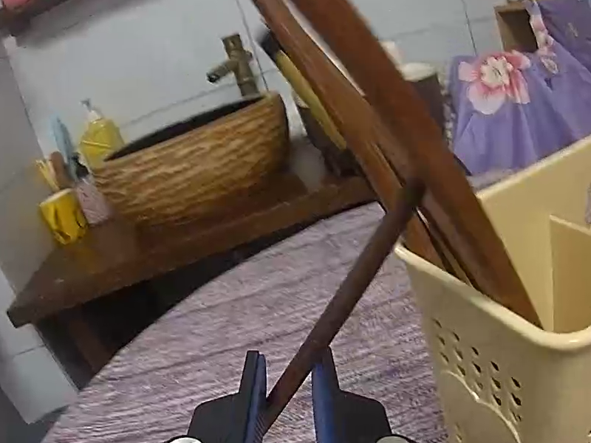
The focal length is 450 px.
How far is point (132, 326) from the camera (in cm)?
89.3
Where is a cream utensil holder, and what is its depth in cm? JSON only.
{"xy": [585, 396], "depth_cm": 8.4}
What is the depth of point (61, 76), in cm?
96.8
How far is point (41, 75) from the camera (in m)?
0.956
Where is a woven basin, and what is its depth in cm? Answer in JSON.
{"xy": [179, 173], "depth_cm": 68.3}
